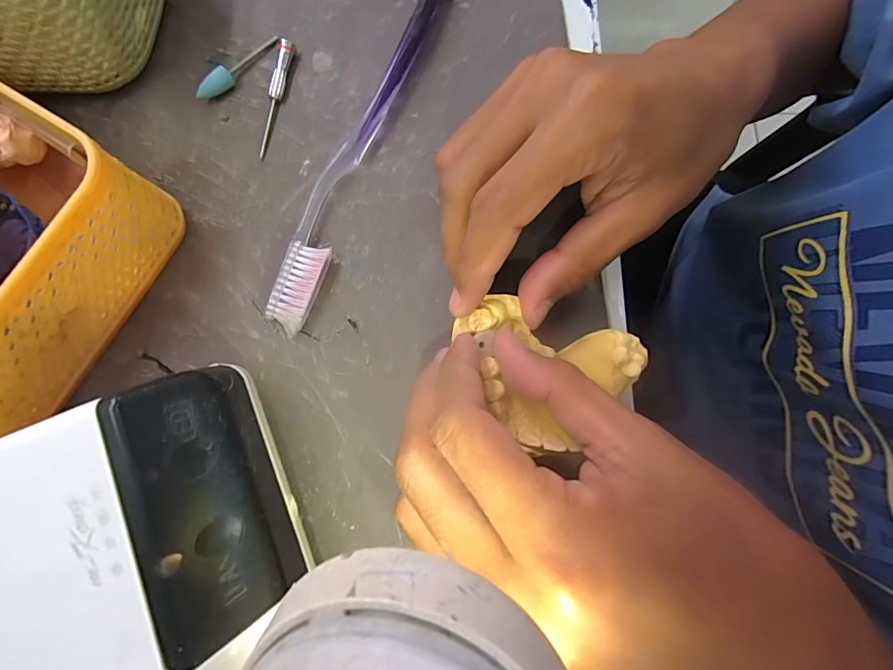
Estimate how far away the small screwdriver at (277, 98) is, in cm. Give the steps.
Opposite edges: (289, 40), (262, 160)
Physical size across the view ~ 5.9 cm
Size in pixels = sqrt((289 - 262)**2 + (160 - 40)**2) = 123 px
Focal length ~ 440 px
Distance = focal length * physical size / size in pixels = 440 * 5.9 / 123 = 21.1 cm
